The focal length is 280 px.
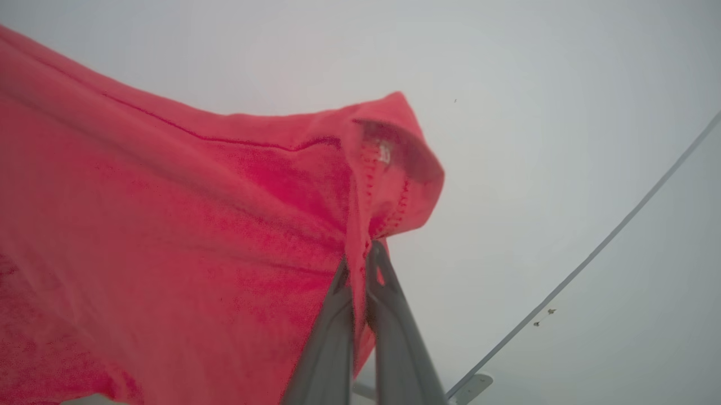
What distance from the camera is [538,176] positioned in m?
0.340

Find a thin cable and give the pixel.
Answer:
(591, 259)
